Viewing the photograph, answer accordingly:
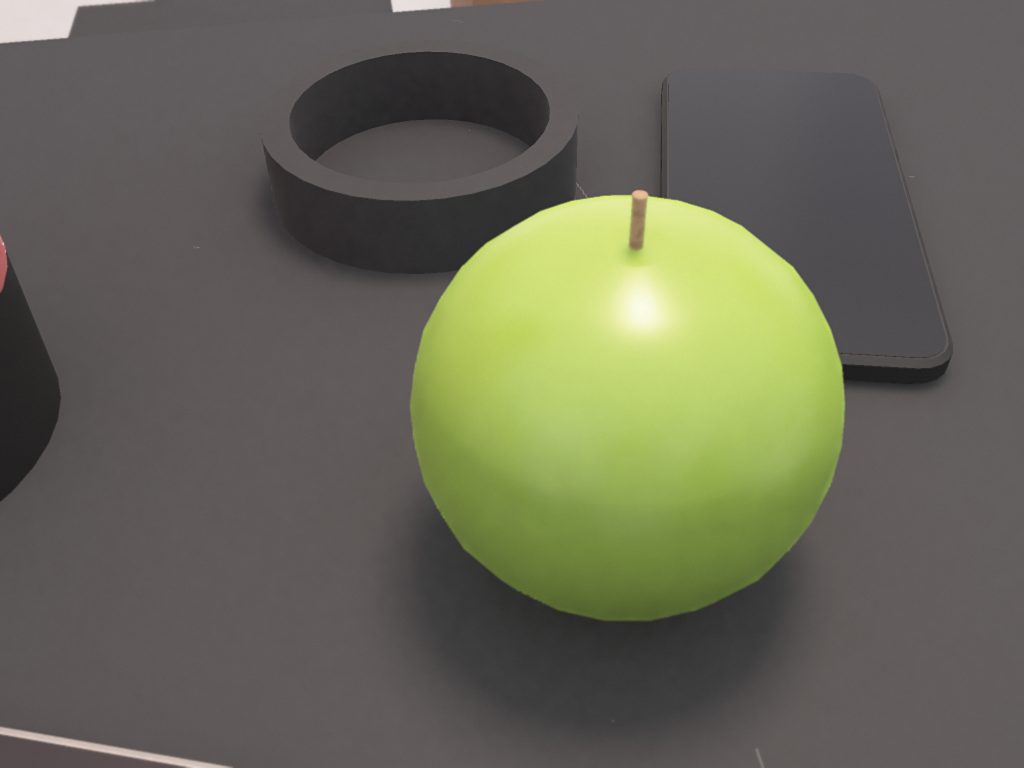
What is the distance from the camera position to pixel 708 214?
19.8 cm

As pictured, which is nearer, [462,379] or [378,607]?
[462,379]

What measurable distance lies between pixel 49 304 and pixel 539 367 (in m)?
0.177

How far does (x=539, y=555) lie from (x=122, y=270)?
17.7cm

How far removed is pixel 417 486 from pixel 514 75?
153mm

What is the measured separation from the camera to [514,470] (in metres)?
0.176

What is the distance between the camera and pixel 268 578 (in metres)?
0.226

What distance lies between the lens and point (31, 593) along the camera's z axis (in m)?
0.224

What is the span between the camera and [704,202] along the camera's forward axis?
310mm

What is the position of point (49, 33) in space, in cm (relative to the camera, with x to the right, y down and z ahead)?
(-104.2, -78.9, 245.4)

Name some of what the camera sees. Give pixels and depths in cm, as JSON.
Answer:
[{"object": "phone", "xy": [814, 202], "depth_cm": 30.9}]

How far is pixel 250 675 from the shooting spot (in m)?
0.209

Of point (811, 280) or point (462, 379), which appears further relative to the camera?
point (811, 280)

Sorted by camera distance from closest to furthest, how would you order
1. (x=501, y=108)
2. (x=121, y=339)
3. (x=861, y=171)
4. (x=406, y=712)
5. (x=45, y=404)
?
(x=406, y=712)
(x=45, y=404)
(x=121, y=339)
(x=861, y=171)
(x=501, y=108)

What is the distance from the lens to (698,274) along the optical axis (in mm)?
179

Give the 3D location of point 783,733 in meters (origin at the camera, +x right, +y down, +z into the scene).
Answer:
(0.050, 0.064, 0.199)

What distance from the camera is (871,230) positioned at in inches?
11.77

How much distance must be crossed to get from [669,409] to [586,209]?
4.5 cm
